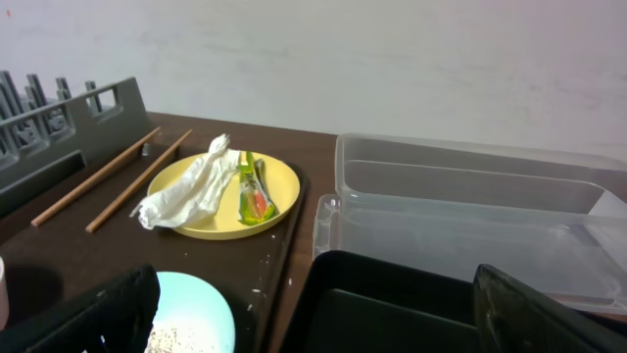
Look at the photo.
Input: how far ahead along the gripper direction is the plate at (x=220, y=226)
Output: 230 millimetres
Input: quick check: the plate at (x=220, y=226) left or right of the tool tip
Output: left
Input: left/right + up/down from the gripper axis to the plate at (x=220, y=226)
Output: left: 103 millimetres / down: 131 millimetres
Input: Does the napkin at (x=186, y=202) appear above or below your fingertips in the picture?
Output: above
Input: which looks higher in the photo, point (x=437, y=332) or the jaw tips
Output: the jaw tips
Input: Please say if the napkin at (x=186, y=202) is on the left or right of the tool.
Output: left
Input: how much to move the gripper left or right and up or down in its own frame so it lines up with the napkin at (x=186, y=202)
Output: left: 149 millimetres / down: 115 millimetres
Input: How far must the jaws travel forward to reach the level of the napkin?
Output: 257 millimetres
